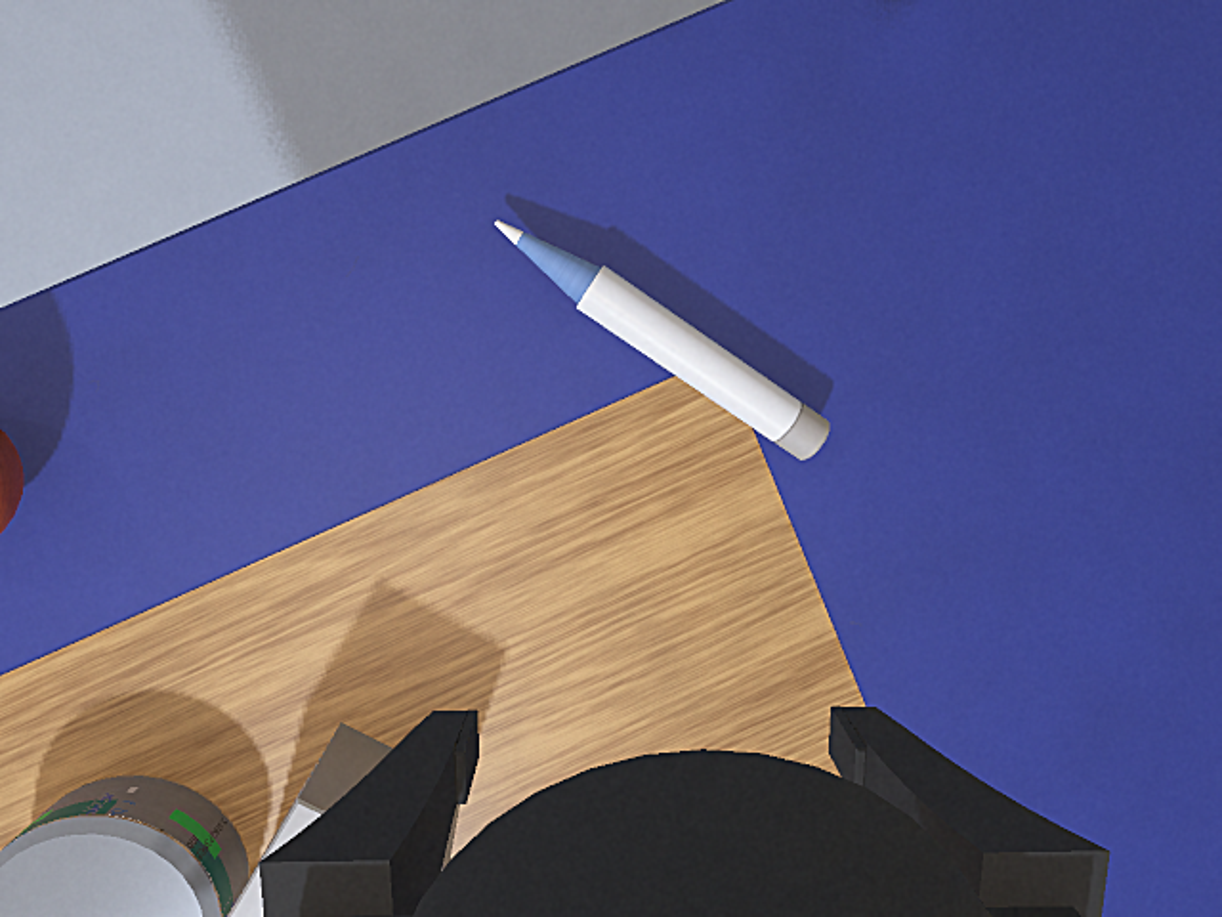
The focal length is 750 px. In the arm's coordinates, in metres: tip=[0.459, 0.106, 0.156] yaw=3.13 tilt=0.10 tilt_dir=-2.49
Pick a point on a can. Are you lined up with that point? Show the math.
Can: at (125, 854)
Going straight down, the gripper lands at: (591, 535)
Offset right in the picture ≈ -0.164 m
Offset up in the picture ≈ -0.101 m
Picture right, in the arm's axes = (cos(yaw), sin(yaw)) = (cos(3.13), sin(3.13)) = (-1.000, 0.012)
Picture up, in the arm's axes = (-sin(yaw), cos(yaw)) = (-0.012, -1.000)
Move = offset right * picture right + offset up * picture up = -0.164 * (-1.000, 0.012) + (-0.101) * (-0.012, -1.000) = (0.165, 0.099) m
New position = tip + move = (0.459, 0.106) + (0.165, 0.099) = (0.624, 0.205) m
Distance to move = sqrt(0.165^2 + 0.099^2) = 0.192 m
Lined up (within 0.02 m)? 0.192 >= 0.02, so no
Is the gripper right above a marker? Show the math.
Marker: at (678, 346)
Going straight down, the gripper lands at: (591, 535)
Offset right in the picture ≈ 0.031 m
Offset up in the picture ≈ 0.073 m
Picture right, in the arm's axes = (cos(yaw), sin(yaw)) = (cos(3.13), sin(3.13)) = (-1.000, 0.012)
Picture up, in the arm's axes = (-sin(yaw), cos(yaw)) = (-0.012, -1.000)
Move = offset right * picture right + offset up * picture up = 0.031 * (-1.000, 0.012) + 0.073 * (-0.012, -1.000) = (-0.032, -0.073) m
New position = tip + move = (0.459, 0.106) + (-0.032, -0.073) = (0.427, 0.033) m
Distance to move = sqrt((-0.032)^2 + (-0.073)^2) = 0.080 m
Lined up (within 0.02 m)? 0.080 >= 0.02, so no
